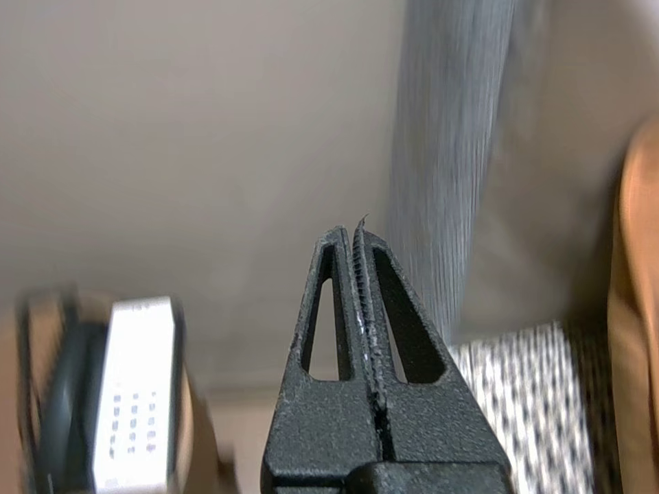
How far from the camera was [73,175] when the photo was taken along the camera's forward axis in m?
0.519

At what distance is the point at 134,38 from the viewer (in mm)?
416

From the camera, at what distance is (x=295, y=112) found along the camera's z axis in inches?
18.64

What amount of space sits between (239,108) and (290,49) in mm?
81

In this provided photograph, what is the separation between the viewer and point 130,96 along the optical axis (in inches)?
17.93

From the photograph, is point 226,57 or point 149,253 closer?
point 226,57

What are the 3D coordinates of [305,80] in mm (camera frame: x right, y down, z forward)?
(-26, -168, 450)

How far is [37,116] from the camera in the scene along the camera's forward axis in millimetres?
466

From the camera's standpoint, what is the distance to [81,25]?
407mm

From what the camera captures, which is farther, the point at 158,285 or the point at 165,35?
the point at 158,285

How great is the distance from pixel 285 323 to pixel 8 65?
1.641 feet

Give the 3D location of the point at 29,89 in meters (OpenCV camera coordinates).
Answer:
(-0.315, -0.165, 0.445)

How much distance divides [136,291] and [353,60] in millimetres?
467

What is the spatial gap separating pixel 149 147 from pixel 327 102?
0.210 metres

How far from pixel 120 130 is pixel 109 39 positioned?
0.099 metres

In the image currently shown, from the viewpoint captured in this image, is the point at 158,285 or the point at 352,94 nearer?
the point at 352,94

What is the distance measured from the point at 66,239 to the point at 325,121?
0.393 meters

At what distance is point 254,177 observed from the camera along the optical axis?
0.531 m

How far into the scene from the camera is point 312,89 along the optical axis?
457 millimetres

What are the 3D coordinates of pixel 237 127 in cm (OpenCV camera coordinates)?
(-10.1, -13.1, 48.3)

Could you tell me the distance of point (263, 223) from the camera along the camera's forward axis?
1.905 feet
